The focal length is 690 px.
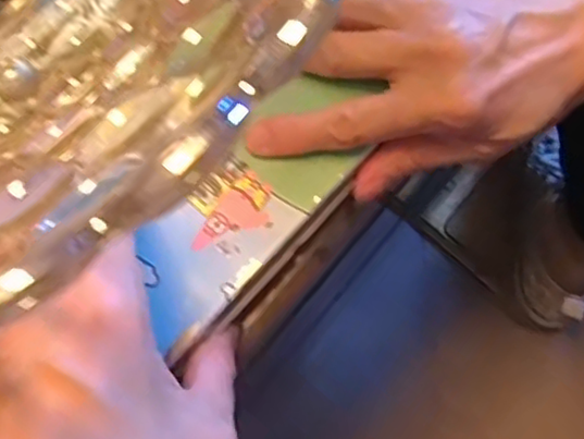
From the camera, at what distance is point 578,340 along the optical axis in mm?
666

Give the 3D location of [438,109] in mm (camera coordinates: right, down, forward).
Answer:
(51, -38, 233)

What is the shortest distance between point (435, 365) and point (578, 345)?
0.137m

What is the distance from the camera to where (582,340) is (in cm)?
66.5

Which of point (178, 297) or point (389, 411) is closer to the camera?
point (178, 297)

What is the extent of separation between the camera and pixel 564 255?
58.5cm

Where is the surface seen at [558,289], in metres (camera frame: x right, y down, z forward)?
(0.235, 0.059, 0.605)

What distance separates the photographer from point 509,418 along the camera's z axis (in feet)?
2.236

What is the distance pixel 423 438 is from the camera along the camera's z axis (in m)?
0.692

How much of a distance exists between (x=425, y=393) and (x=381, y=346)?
0.199ft

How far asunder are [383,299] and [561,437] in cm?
20.7

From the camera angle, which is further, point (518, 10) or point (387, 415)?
point (387, 415)

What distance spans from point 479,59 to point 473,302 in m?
0.504

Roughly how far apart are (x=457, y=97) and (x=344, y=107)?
0.041 meters

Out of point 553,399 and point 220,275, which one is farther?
point 553,399

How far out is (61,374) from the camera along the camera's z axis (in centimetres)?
19.7

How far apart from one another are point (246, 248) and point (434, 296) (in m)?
0.484

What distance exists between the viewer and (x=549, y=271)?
60.7 cm

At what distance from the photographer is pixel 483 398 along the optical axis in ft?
2.265

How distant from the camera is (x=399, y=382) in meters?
0.705

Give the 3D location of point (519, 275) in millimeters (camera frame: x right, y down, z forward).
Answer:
(214, 50, 647)
